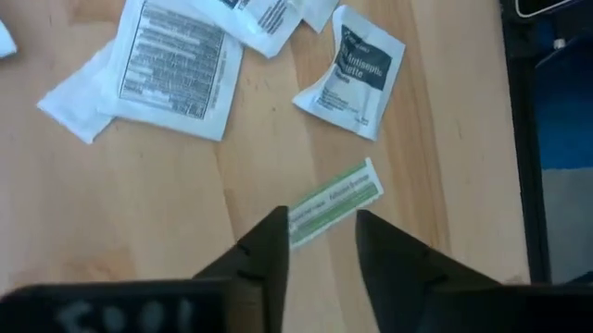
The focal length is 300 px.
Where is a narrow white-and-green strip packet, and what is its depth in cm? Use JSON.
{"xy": [353, 190], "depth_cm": 15.9}
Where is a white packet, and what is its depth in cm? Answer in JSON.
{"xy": [346, 97], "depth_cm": 15.3}
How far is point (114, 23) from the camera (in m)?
0.12
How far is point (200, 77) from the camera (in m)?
0.13
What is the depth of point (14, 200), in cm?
11.4
